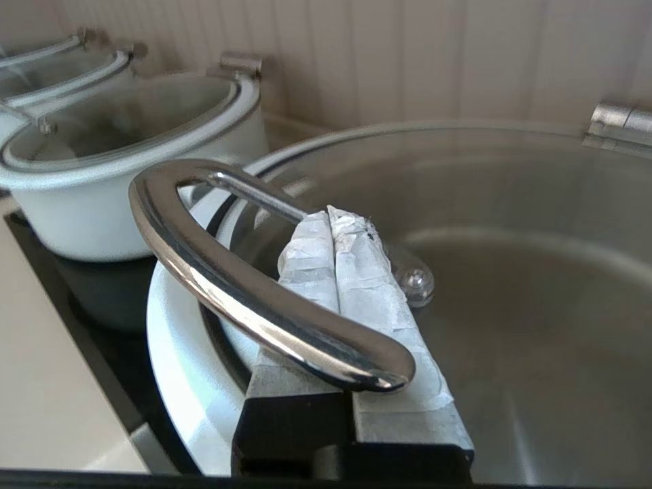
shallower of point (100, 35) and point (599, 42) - point (599, 42)
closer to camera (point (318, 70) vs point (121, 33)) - point (318, 70)
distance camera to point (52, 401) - 33.2 cm
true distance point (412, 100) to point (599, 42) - 18.7 cm
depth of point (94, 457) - 29.0 cm
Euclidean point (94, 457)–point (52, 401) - 7.5 cm
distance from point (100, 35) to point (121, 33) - 13.3 cm
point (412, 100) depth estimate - 49.9 cm
